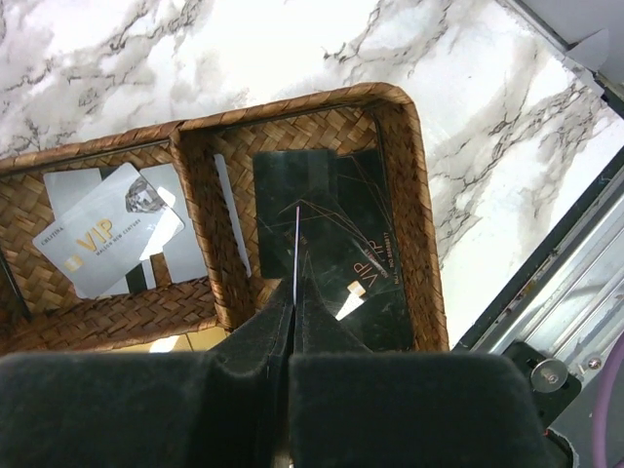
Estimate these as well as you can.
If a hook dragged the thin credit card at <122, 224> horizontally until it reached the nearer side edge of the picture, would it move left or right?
left

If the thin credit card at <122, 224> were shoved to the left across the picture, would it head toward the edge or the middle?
the edge

